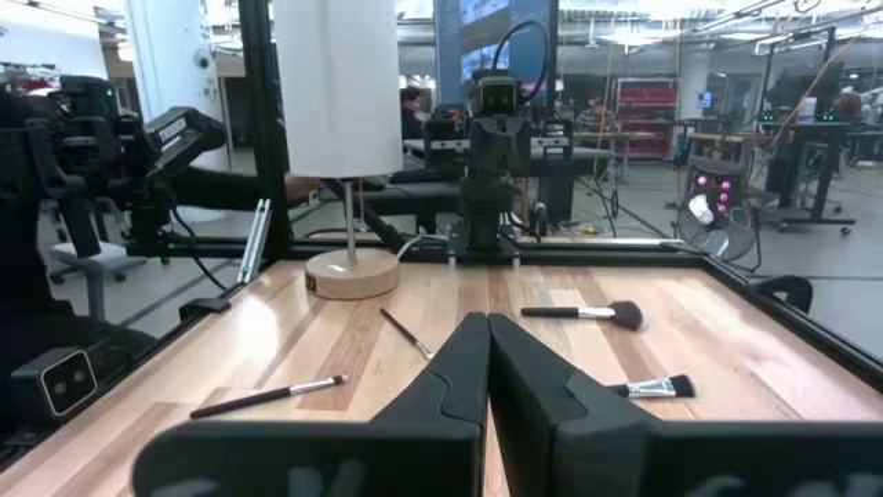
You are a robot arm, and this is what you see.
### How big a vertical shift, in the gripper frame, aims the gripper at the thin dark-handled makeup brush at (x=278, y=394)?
Down by 21.2 cm

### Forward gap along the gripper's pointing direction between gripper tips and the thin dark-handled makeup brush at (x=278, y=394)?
24.1 cm

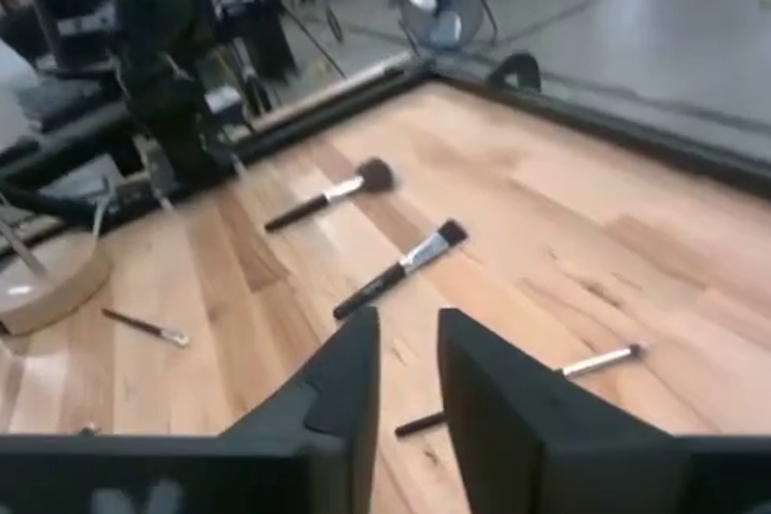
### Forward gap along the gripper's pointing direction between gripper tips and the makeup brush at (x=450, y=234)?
32.5 cm

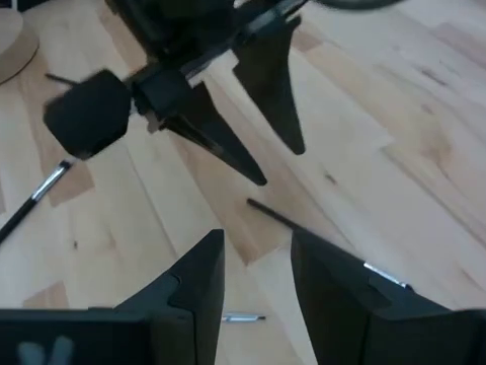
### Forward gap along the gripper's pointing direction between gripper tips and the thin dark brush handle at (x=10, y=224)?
18.3 cm

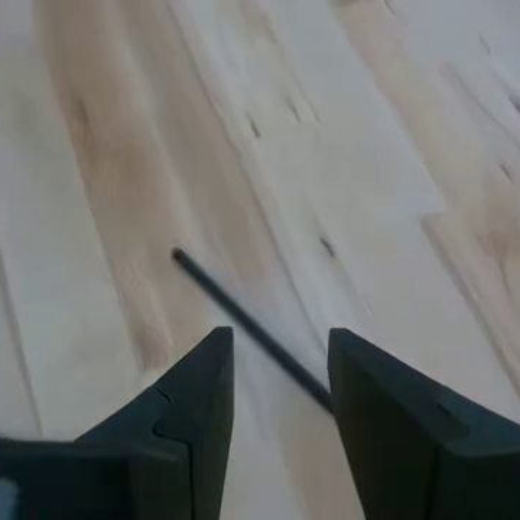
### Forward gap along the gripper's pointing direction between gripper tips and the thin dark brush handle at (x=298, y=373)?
7.9 cm

